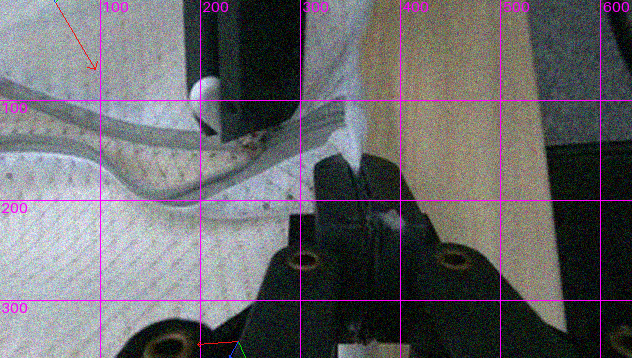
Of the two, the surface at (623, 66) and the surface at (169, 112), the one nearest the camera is the surface at (169, 112).
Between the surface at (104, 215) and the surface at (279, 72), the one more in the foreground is the surface at (279, 72).
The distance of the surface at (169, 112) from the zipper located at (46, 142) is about 45 mm.
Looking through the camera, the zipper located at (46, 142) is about 153 mm away.
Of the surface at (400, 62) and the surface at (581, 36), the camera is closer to the surface at (400, 62).
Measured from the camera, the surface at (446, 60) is 147 mm away.
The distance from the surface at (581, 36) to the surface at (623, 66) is 100 mm.
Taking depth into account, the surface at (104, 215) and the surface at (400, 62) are 111 mm apart.
